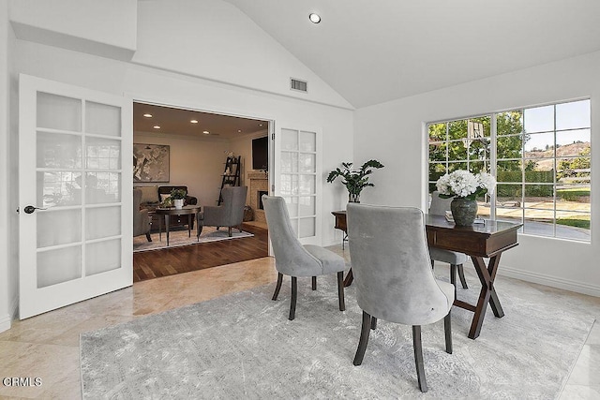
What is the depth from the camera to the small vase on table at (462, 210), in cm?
243.4
